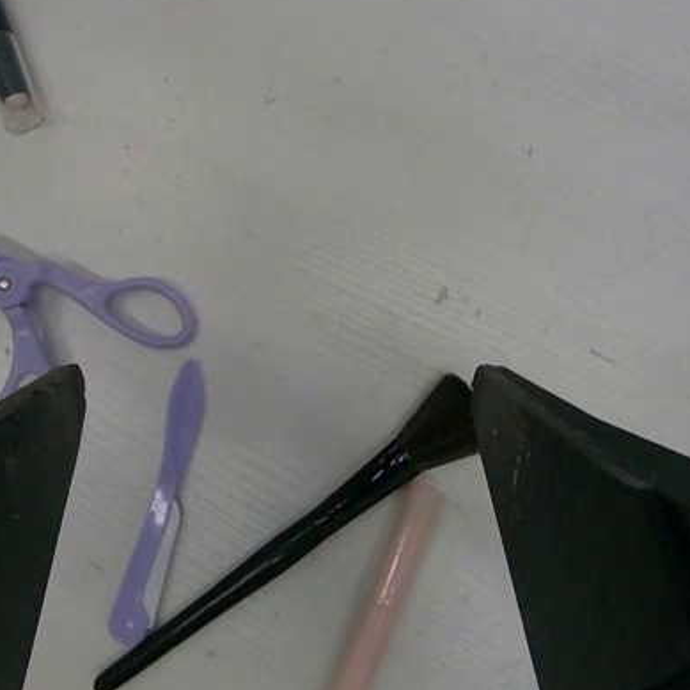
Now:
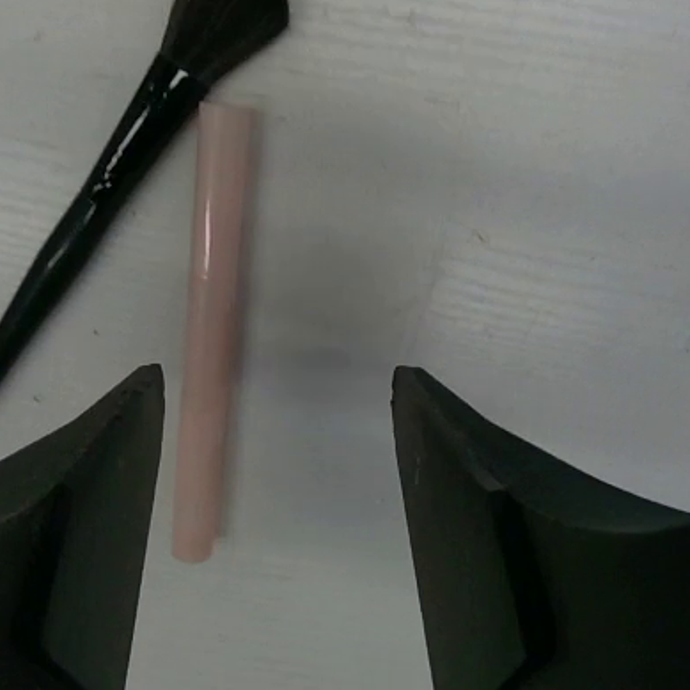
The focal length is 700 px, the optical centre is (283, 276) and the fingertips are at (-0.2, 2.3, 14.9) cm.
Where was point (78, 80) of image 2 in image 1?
[329, 437]
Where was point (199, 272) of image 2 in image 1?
[376, 596]
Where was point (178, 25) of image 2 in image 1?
[415, 429]
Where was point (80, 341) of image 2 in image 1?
[262, 620]
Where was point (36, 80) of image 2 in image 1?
[302, 427]
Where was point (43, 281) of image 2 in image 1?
[263, 568]
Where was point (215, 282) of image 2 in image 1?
[385, 609]
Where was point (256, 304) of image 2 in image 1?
[402, 630]
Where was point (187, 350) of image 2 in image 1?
[344, 650]
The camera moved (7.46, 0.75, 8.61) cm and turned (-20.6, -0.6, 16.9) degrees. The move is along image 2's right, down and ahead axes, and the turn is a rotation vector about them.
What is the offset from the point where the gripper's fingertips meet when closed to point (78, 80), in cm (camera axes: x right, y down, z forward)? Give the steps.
Same point in image 1: (329, 437)
Lens distortion: small
Without the rotation = (329, 437) rotated by (20.6, 0.6, -16.9) degrees = (343, 164)
Disparity in x = 343 − 78 = 265 px
Pixels from centre = 343 − 283 = 60 px
Depth = (focal length × move right − pixels from centre × move ahead) ÷ disparity = (700 × 7.46 − 60 × 8.61) ÷ 265 = (5222 − 516.6) ÷ 265 = 4705.4 ÷ 265 = 17.8 cm
Right of the camera = (x − centre x) × depth ÷ focal length = (78 − 283) × 17.8 ÷ 700 = -5.2 cm
Down from the camera = (y − centre y) × depth ÷ focal length = (80 − 276) × 17.8 ÷ 700 = -5.0 cm
From the fingertips = (right, down, depth) − fingertips = (-5.2, -5.0, 17.8) − (-0.2, 2.3, 14.9) = (-5.0, -7.3, 2.9) cm
If I closed now, would that point be between the fingertips? no
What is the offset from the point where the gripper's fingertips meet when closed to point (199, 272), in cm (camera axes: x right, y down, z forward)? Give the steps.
Same point in image 1: (376, 596)
Lens distortion: small
Without the rotation = (376, 596) rotated by (20.6, 0.6, -16.9) degrees = (422, 291)
Disparity in x = 422 − 199 = 223 px
Pixels from centre = 422 − 283 = 139 px
Depth = (focal length × move right − pixels from centre × move ahead) ÷ disparity = (700 × 7.46 − 139 × 8.61) ÷ 223 = (5222 − 1196.79) ÷ 223 = 4025.21 ÷ 223 = 18.1 cm
Right of the camera = (x − centre x) × depth ÷ focal length = (199 − 283) × 18.1 ÷ 700 = -2.2 cm
Down from the camera = (y − centre y) × depth ÷ focal length = (272 − 276) × 18.1 ÷ 700 = -0.1 cm
From the fingertips = (right, down, depth) − fingertips = (-2.2, -0.1, 18.1) − (-0.2, 2.3, 14.9) = (-2.0, -2.4, 3.2) cm
If I closed now, would that point be between the fingertips? no
